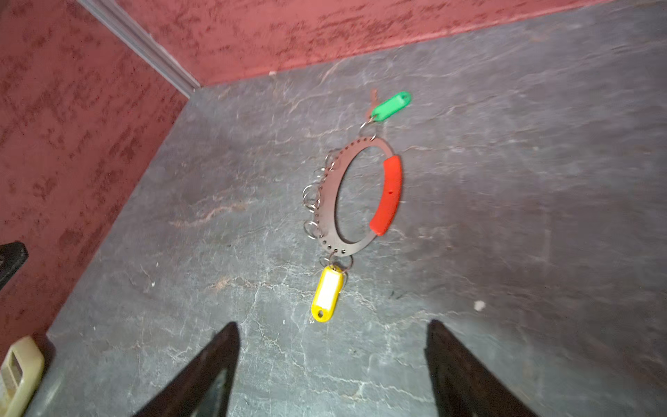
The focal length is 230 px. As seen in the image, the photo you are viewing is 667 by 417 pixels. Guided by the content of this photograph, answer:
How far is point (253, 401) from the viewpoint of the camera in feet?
0.70

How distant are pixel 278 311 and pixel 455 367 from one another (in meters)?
0.20

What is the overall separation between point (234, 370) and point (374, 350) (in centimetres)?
13.7

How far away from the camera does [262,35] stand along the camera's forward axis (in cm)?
41.6

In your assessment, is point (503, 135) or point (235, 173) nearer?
point (503, 135)

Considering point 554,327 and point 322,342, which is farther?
point 322,342

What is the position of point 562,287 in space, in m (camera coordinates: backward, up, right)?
(-0.154, -0.052, 0.154)

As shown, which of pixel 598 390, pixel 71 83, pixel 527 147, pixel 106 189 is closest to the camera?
pixel 598 390

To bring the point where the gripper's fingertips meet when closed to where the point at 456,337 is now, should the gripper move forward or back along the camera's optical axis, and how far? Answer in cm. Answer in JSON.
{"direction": "forward", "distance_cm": 7.2}

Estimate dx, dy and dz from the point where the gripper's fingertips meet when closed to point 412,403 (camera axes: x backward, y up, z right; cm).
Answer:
(-7.0, -8.2, 6.0)

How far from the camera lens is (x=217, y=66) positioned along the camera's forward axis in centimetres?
53.6

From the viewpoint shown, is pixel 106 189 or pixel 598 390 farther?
pixel 106 189

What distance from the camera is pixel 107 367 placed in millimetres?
324

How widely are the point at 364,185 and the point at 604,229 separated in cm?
18.0

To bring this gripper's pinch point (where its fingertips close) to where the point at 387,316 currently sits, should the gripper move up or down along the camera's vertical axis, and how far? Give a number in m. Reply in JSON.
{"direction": "down", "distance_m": 0.038}

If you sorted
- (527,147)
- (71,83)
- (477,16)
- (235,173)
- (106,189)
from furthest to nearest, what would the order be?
1. (106,189)
2. (71,83)
3. (235,173)
4. (477,16)
5. (527,147)

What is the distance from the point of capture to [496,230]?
18.4 centimetres

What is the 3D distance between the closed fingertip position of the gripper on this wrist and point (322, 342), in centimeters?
13.3

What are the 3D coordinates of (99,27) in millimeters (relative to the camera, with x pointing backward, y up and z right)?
(-484, 339, -477)

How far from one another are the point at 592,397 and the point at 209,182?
0.46 m

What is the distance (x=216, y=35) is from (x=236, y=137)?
8.02 inches

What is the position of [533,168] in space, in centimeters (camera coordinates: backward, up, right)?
(-18.9, 2.6, 16.5)

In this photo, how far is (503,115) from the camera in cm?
21.7

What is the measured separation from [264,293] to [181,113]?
532 millimetres

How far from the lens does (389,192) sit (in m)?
0.23

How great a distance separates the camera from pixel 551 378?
14.0 centimetres

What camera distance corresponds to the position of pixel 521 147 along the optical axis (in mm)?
199
